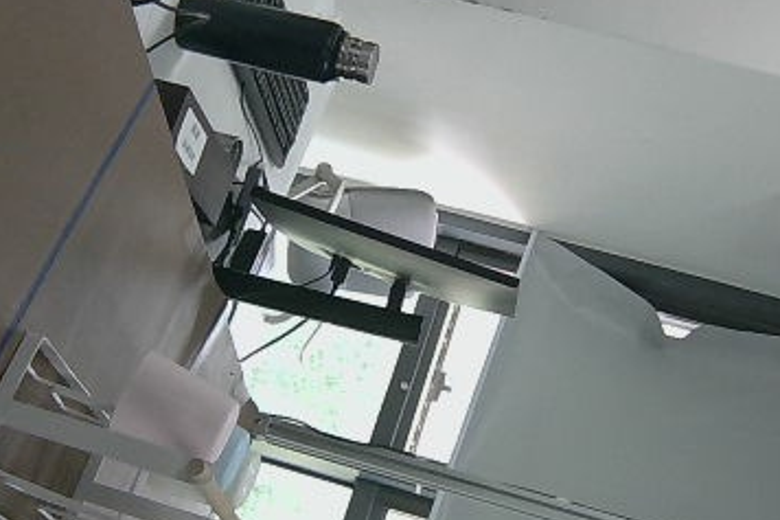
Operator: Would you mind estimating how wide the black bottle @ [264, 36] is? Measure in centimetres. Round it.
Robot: 6 cm
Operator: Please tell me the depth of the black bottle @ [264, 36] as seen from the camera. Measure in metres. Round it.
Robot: 1.13 m
